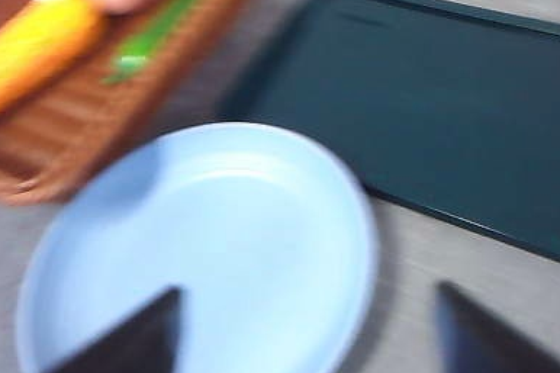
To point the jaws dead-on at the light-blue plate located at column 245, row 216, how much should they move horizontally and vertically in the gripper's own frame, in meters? Go 0.038 meters left and 0.112 meters down.
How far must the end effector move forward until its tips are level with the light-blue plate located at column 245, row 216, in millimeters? The light-blue plate located at column 245, row 216 is 251 millimeters ahead.
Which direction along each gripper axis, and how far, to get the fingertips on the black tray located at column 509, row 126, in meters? Go 0.121 meters right, 0.059 meters down and 0.264 meters forward.
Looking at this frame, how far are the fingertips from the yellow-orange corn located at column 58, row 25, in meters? 0.410 meters, roughly.
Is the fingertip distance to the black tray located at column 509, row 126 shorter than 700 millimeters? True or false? True.
